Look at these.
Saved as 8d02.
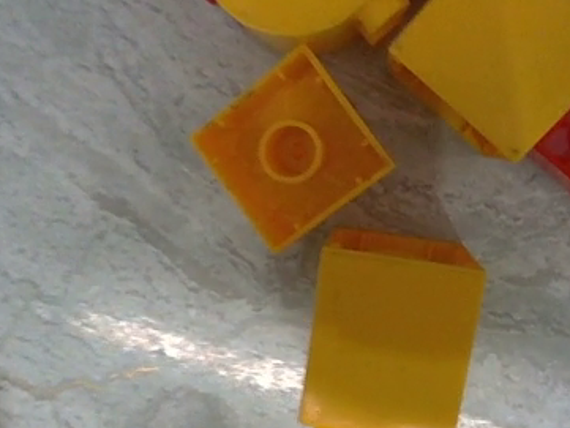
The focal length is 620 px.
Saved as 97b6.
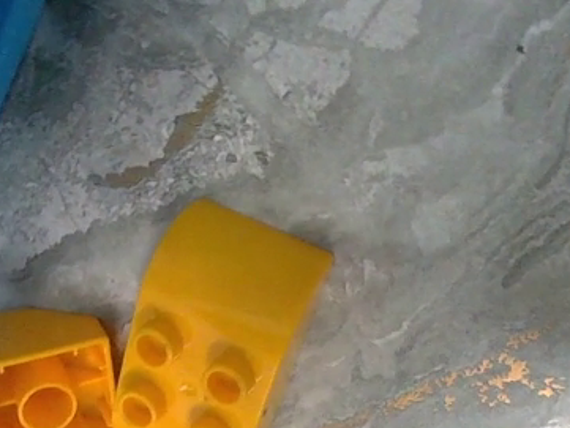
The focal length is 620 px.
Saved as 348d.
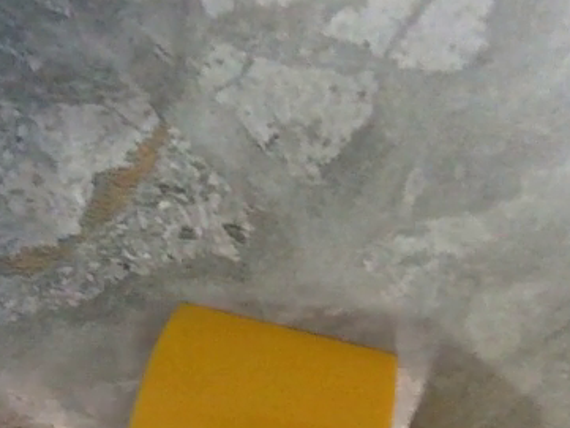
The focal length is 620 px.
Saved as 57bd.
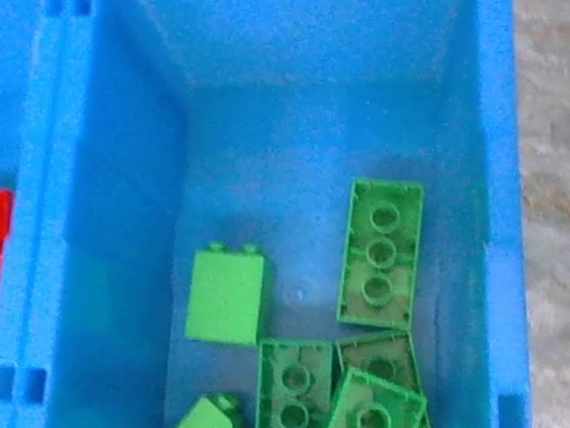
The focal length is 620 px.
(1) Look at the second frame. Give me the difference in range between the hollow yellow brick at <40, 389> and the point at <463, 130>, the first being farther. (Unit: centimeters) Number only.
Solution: 3.2
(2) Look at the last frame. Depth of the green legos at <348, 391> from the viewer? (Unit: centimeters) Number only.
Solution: 23.6
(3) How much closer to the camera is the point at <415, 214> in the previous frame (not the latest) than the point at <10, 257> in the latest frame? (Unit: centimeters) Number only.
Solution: 12.3
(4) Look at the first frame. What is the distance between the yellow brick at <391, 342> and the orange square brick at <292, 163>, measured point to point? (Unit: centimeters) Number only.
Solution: 4.3
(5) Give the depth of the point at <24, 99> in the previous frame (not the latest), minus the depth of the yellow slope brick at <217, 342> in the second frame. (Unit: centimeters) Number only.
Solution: -3.9
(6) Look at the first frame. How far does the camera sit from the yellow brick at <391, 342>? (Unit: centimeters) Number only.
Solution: 12.2
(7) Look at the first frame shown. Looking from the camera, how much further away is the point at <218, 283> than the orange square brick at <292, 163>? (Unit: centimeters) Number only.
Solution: 2.4
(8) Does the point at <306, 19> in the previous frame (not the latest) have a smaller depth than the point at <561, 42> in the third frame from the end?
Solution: yep
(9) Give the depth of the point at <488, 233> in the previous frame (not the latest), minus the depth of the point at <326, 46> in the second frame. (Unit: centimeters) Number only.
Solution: -3.8
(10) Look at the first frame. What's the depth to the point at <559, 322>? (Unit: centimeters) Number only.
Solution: 14.8
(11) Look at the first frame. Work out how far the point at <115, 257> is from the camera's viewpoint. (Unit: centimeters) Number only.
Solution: 16.2
